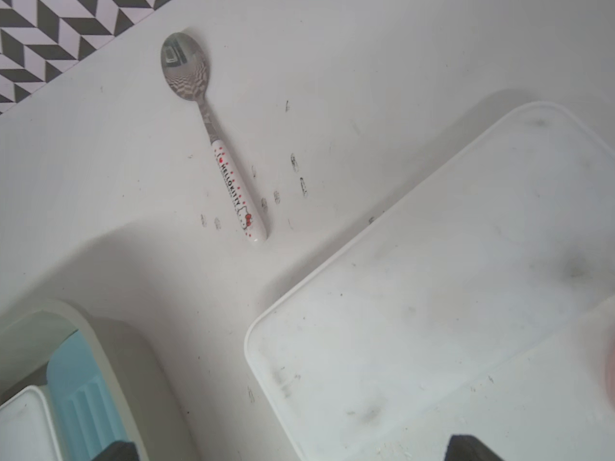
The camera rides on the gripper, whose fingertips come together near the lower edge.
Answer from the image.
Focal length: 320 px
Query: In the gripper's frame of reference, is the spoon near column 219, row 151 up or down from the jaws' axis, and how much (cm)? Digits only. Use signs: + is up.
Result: 4.9
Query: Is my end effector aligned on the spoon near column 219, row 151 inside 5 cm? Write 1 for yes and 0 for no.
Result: 0
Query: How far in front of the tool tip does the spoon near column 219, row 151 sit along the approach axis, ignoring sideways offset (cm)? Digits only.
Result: 18.9
